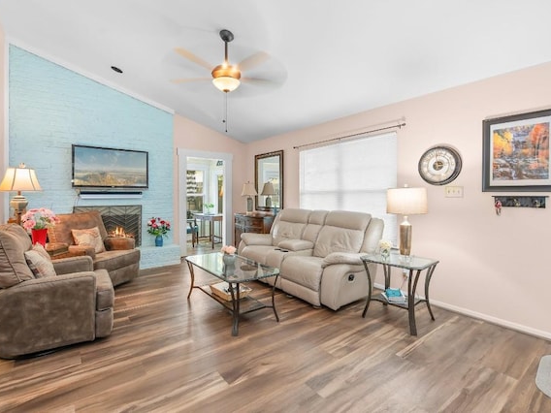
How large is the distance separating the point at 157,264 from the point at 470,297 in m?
4.62

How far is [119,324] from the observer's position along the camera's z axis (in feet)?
9.33

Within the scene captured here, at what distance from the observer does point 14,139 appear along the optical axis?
13.4 feet

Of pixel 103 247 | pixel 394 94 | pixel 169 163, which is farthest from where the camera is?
pixel 169 163

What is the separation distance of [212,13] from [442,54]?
7.13ft

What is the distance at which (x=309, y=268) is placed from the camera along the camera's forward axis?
335 centimetres

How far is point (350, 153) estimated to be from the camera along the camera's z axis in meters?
4.38

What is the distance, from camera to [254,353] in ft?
7.72

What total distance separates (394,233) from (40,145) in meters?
5.24

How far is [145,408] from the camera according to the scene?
1736 mm

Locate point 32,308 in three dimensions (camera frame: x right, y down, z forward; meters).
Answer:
(-1.87, 0.79, 2.22)

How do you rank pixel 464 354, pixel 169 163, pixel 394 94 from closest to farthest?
pixel 464 354
pixel 394 94
pixel 169 163

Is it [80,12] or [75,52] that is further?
[75,52]

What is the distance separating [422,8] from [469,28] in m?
0.46

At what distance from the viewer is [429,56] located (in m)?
2.77

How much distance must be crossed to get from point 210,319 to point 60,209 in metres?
3.25

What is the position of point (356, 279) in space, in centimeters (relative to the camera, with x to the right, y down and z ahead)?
(94, 86, 341)

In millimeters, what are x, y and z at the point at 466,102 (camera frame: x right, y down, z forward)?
(2011, -1100, 3094)

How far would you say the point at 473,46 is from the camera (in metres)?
2.54

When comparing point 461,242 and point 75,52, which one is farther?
point 75,52

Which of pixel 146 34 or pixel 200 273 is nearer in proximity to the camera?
pixel 146 34

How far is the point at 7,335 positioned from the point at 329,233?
3.35 m

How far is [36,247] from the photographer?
2767 millimetres
